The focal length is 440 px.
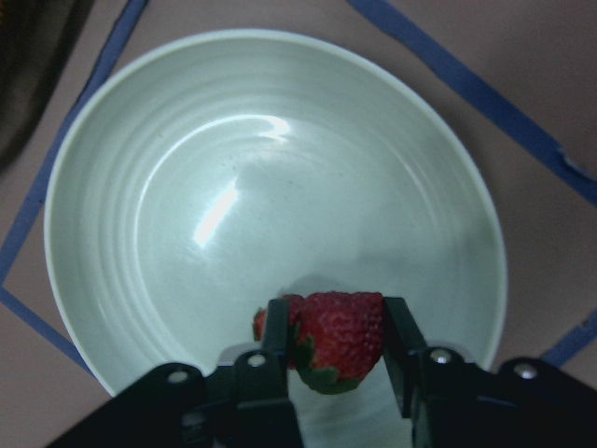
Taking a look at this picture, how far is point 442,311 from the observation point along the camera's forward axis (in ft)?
0.599

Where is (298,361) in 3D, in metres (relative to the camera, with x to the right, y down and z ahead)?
(-0.003, 0.043, 0.134)

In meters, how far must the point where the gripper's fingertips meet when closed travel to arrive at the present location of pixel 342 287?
0.037

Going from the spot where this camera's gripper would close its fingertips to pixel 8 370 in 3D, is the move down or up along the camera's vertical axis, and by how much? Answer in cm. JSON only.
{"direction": "down", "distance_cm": 5.0}

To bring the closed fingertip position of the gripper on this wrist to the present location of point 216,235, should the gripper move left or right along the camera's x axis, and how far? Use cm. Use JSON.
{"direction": "left", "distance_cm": 5.3}

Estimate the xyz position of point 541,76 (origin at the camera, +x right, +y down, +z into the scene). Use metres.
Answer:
(0.089, -0.055, 0.165)

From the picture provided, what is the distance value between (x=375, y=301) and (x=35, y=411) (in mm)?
241

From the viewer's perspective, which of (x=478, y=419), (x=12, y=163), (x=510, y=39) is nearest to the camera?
(x=478, y=419)

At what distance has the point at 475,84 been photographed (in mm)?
170

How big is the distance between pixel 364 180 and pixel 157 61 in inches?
3.69

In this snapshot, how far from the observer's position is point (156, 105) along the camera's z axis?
182 millimetres

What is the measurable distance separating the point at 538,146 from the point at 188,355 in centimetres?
18.6

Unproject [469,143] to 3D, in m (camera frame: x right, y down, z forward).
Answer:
(0.066, -0.032, 0.177)

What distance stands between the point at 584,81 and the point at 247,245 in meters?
0.150

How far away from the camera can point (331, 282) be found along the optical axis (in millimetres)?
195

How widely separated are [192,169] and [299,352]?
100mm

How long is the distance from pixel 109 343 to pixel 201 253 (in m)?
0.067

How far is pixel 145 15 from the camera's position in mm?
188

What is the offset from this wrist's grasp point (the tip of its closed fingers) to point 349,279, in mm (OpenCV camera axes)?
(8, -13, 34)

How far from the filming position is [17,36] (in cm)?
19.9

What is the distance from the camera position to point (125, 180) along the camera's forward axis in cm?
19.9

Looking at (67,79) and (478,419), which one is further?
(67,79)

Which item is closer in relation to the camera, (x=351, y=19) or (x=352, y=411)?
(x=351, y=19)

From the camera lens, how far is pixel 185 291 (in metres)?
0.212

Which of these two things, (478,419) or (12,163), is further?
(12,163)

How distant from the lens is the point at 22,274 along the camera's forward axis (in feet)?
0.784

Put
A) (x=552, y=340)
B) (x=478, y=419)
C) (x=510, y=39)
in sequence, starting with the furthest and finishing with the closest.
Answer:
(x=552, y=340) → (x=510, y=39) → (x=478, y=419)
